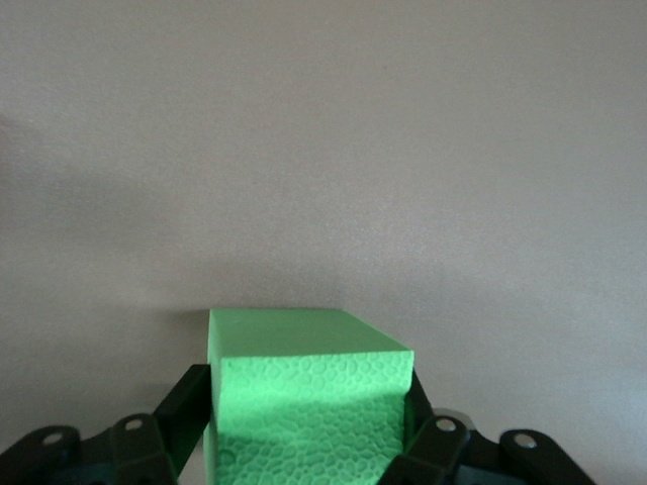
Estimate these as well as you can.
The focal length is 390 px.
What's the camera's distance to the green block @ (303, 424)? about 10.4 cm
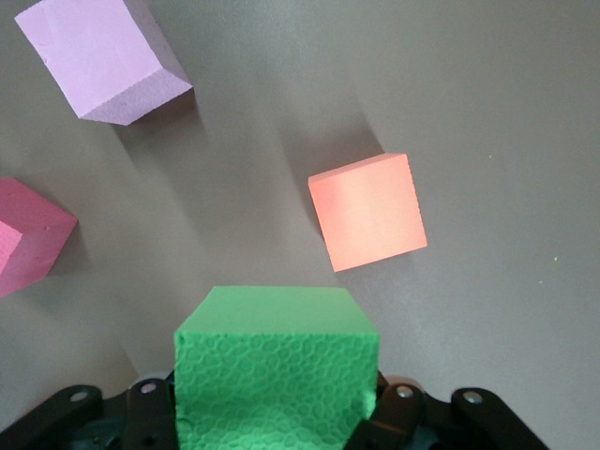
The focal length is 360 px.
What's the camera's distance to the green block @ (275, 366)? about 10.3 cm
